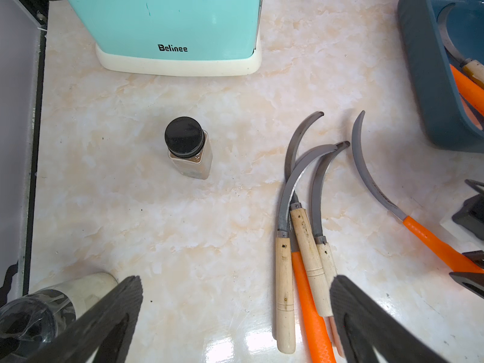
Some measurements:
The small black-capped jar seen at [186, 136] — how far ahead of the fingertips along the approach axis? 6.0 inches
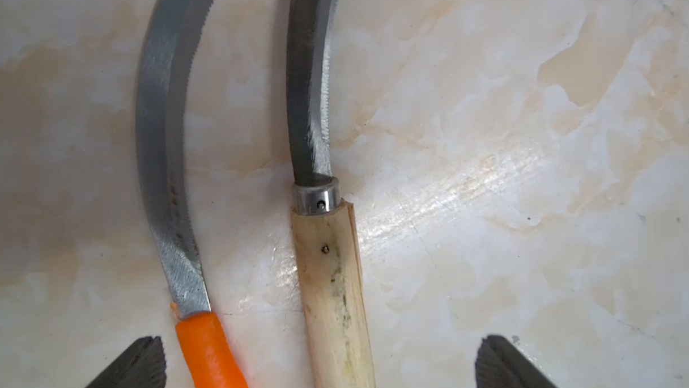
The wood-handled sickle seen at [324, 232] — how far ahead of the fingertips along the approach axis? 1.5 inches
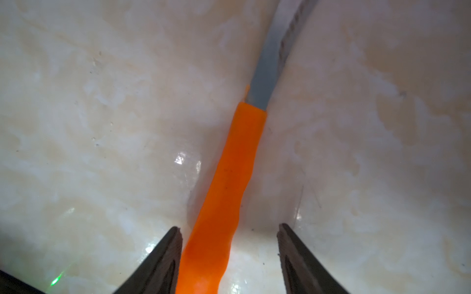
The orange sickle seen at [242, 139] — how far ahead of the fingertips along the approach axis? 0.6 inches
